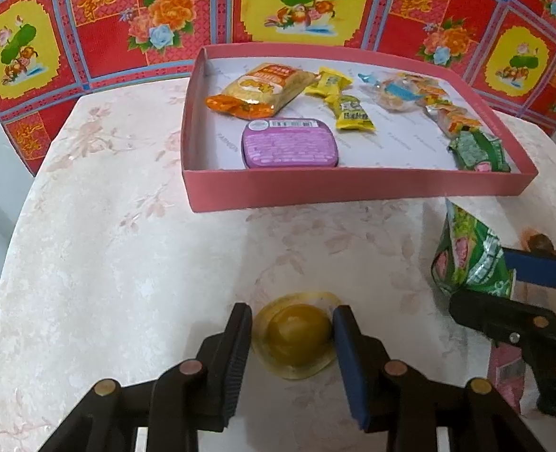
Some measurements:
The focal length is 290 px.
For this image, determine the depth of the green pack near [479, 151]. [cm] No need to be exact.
roughly 18 cm

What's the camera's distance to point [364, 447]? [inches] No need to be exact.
roughly 4 in

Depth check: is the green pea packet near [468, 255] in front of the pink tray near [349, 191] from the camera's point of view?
yes

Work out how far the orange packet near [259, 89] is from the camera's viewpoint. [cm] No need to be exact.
roughly 19 cm

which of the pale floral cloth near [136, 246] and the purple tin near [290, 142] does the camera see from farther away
the purple tin

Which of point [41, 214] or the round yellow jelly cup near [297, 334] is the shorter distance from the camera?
the round yellow jelly cup near [297, 334]

